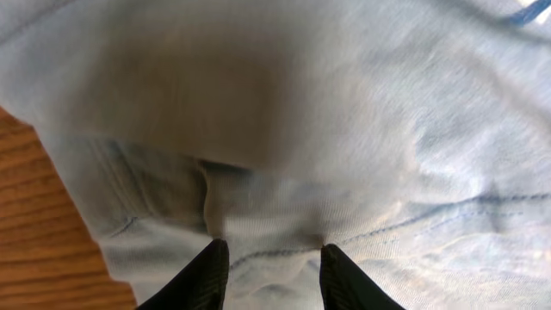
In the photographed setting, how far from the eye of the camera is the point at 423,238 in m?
0.113

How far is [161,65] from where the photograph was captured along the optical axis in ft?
0.273

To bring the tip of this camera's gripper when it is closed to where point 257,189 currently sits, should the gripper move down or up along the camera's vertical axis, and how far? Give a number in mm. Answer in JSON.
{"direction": "up", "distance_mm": 22}

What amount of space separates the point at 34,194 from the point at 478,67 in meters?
0.161

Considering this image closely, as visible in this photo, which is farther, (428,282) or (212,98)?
(428,282)

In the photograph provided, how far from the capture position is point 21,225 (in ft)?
0.344

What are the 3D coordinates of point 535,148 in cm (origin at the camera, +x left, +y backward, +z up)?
(-9.2, -9.8, 0.3)

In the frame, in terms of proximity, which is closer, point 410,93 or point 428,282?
point 410,93

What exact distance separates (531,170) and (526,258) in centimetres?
4.7

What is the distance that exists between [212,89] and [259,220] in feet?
0.157

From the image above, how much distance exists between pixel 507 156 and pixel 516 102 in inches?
0.76

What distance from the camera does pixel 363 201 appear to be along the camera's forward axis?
0.327 feet

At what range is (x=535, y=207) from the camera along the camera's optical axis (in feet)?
0.364

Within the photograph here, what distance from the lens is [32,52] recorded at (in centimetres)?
8.0

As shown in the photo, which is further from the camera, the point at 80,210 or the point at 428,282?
the point at 428,282

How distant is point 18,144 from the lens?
9.5 cm

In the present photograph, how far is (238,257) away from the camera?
4.38 inches

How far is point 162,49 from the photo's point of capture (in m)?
0.082

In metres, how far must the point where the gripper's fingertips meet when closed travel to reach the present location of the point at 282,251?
0.016

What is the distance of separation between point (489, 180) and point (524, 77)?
0.124 ft

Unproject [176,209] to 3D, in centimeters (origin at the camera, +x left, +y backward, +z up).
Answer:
(3.6, -9.9, -1.9)

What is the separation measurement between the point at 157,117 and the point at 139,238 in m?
0.049

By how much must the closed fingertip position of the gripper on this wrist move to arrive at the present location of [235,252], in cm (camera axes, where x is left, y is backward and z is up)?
(1.5, -1.4, -0.4)

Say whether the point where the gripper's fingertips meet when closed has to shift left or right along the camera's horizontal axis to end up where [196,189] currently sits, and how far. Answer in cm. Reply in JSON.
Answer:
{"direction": "left", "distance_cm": 2.7}

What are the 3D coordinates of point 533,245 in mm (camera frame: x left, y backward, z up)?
(-110, -119, -39)
